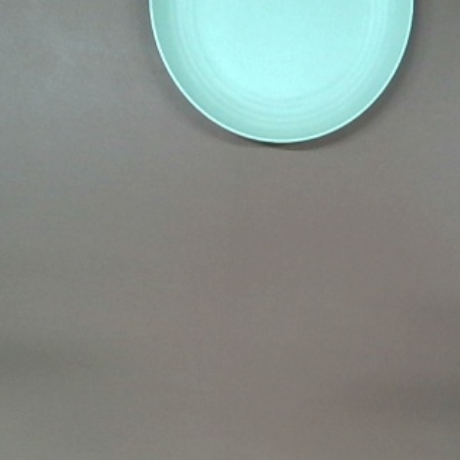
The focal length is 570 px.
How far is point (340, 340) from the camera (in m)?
0.586
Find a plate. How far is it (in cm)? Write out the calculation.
Location: (282, 50)
Edge pixels: (161, 53), (403, 53)
Apparent size = 403 - 161 = 242 px
Physical size ≈ 21.5 cm
Depth = focal length * physical size / apparent size = 570 * 21.5 / 242 = 50.6 cm
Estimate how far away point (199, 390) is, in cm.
60.4
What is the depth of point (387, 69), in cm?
50.3
